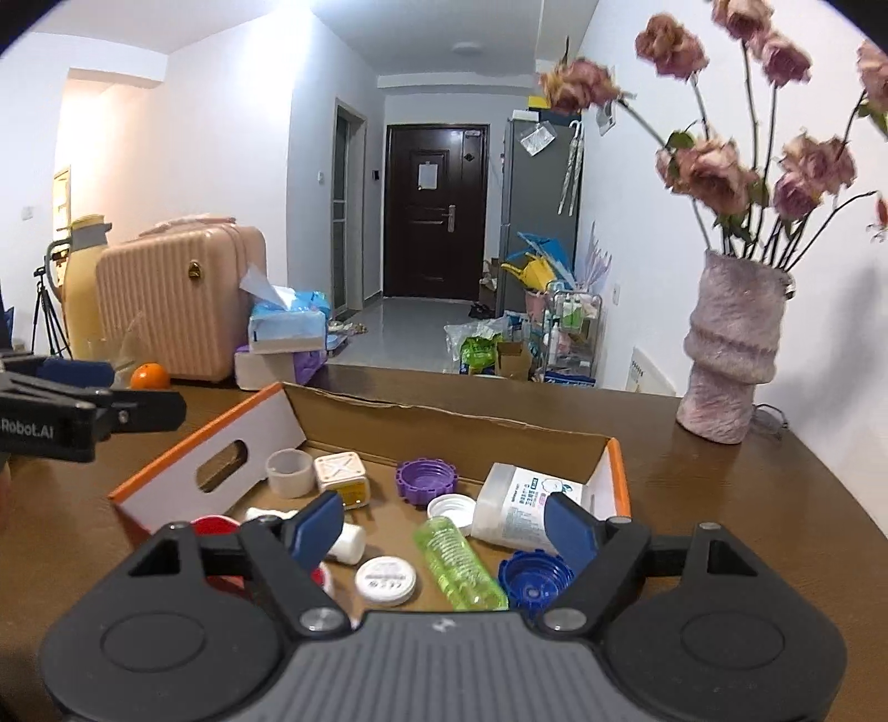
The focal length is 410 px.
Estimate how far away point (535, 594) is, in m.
0.253
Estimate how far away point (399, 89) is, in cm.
370.0
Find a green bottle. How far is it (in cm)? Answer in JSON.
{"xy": [458, 561], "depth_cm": 25.3}
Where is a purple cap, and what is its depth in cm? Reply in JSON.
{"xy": [426, 481], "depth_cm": 35.4}
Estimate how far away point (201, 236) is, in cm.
46.0
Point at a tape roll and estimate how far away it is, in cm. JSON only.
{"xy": [289, 472], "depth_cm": 36.0}
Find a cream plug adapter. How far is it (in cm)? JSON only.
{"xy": [342, 475], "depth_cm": 32.6}
